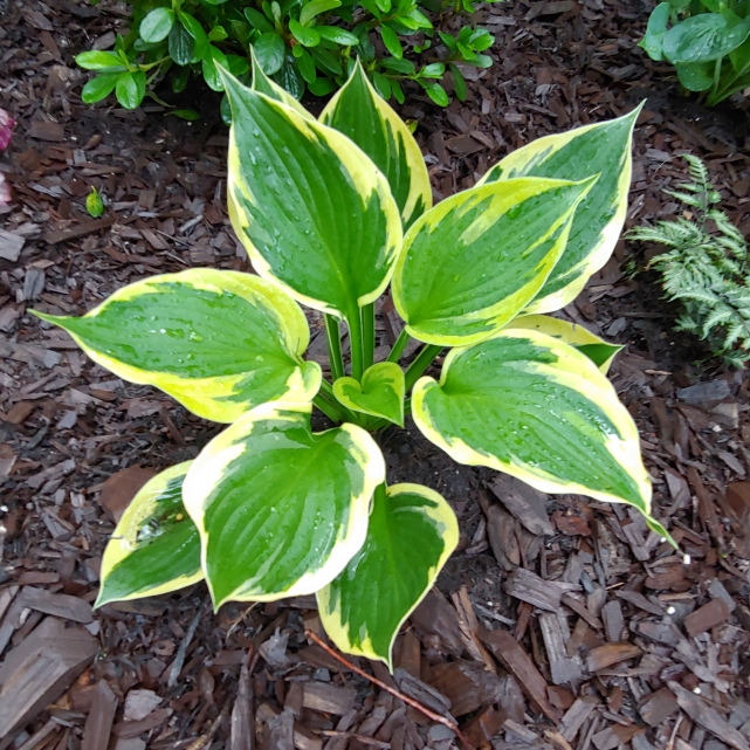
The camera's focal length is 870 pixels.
* **the yellow-green leaf at [203, 341] estimated length:** 15.2 cm
* **the yellow-green leaf at [203, 341] width (real):** 7.5 cm
* **width of the wood chip at [610, 655] in scene:** 1.3 cm
